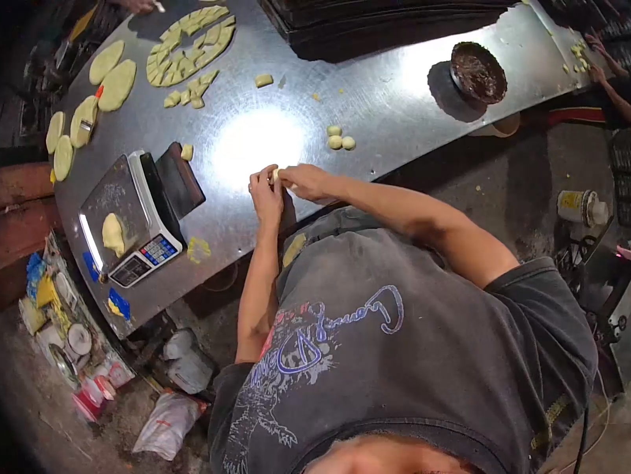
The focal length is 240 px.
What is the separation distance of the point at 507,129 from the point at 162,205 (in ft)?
5.205

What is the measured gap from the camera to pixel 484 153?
133.7 cm

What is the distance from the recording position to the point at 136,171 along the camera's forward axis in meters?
0.528

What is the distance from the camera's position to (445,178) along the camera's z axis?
139.3 cm

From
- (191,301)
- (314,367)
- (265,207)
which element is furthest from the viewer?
(191,301)

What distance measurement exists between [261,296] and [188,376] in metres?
1.493

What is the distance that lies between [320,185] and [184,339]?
1.514 metres

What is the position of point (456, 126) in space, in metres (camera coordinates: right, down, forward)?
(0.396, -0.325, 0.559)

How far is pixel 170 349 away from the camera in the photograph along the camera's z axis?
130.0cm

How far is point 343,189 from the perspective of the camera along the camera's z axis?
0.447 metres

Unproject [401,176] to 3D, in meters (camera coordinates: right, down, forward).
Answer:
(0.530, -0.384, 1.424)

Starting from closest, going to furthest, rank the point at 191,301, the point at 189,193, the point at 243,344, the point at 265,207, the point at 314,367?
the point at 314,367, the point at 243,344, the point at 265,207, the point at 189,193, the point at 191,301

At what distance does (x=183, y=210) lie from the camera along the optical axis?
61.6cm

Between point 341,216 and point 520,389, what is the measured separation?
1.335ft

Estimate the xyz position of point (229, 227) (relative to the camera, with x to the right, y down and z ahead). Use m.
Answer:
(-0.233, -0.027, 0.629)

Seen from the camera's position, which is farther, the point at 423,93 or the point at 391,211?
the point at 423,93

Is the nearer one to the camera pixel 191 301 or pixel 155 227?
pixel 155 227

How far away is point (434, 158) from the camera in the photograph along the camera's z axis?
53.96 inches

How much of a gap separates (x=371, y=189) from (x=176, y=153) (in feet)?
1.840

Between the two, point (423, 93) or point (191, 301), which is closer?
point (423, 93)

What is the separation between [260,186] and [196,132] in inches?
11.16

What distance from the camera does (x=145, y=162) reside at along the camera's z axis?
1.978 feet

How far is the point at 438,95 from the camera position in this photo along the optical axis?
0.537 metres
